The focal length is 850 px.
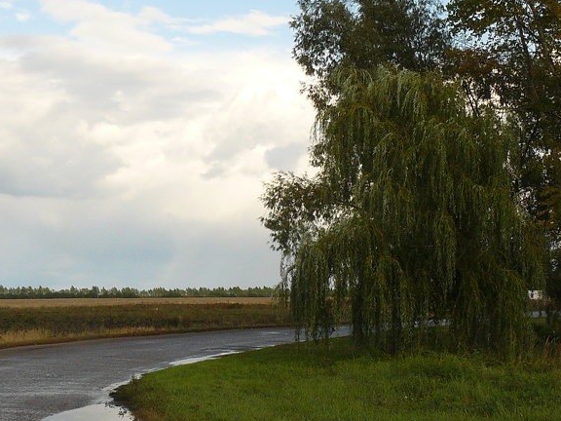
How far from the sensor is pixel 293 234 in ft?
82.5

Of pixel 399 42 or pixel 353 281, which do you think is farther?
pixel 399 42

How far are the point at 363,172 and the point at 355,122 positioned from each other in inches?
55.1

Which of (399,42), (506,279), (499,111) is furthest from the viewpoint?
(399,42)

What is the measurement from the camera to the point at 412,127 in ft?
74.9

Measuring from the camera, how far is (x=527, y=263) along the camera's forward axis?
21873 millimetres

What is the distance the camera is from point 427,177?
22.1m

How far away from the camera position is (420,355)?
2024 cm

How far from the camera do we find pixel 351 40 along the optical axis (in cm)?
3285

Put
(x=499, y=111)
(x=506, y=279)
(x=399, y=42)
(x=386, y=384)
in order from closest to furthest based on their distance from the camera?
(x=386, y=384) < (x=506, y=279) < (x=499, y=111) < (x=399, y=42)

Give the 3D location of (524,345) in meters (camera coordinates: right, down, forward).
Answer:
(6.19, 3.42, 21.58)

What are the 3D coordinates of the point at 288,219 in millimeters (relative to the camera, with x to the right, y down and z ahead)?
(322, 368, 33235)

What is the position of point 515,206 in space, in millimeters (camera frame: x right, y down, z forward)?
(6015, -106, 21918)

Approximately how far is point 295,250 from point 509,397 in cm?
1029

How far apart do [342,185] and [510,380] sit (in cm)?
969

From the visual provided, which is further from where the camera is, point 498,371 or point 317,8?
point 317,8

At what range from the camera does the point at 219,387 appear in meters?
17.3

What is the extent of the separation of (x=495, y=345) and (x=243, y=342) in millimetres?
16941

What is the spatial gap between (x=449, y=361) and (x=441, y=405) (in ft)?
16.7

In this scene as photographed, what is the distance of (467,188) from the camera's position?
21647mm

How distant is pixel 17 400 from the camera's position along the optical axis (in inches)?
663

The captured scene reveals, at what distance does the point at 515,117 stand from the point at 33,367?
623 inches

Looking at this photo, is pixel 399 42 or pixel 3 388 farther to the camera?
pixel 399 42
